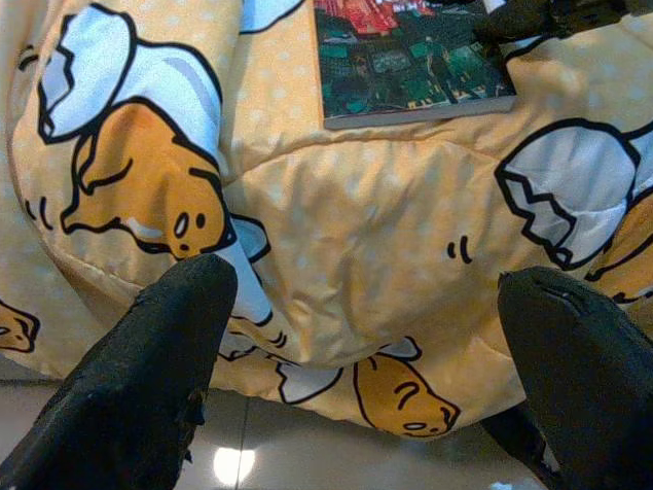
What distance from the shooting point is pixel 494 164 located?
0.315 metres

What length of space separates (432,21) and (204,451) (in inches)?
29.46

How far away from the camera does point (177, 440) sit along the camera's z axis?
0.073m

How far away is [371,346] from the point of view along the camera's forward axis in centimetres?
43.9

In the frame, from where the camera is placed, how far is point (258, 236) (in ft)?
1.134

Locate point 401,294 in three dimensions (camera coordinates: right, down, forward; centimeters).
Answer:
(6.7, 4.4, 37.3)

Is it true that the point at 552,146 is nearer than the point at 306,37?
Yes

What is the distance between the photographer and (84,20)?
350mm

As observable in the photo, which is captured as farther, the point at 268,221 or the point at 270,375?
the point at 270,375

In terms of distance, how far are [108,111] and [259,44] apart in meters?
0.136

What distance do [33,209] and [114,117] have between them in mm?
114

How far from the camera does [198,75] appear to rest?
0.312 m

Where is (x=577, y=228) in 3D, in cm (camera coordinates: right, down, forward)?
(19.9, -1.3, 33.0)

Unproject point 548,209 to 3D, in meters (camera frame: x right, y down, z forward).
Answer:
(0.172, -0.027, 0.322)

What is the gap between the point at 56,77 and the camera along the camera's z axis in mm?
343

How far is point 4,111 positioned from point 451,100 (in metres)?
0.357

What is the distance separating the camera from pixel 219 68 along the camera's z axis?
0.320 m

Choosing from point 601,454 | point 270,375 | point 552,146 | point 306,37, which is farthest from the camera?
point 270,375

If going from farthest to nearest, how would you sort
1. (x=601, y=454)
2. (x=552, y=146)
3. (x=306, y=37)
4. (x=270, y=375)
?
(x=270, y=375) → (x=306, y=37) → (x=552, y=146) → (x=601, y=454)

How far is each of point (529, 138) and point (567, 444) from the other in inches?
11.18

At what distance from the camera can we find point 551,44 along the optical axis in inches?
12.84

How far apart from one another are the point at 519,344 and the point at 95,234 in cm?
36.2

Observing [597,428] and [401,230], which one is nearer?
[597,428]
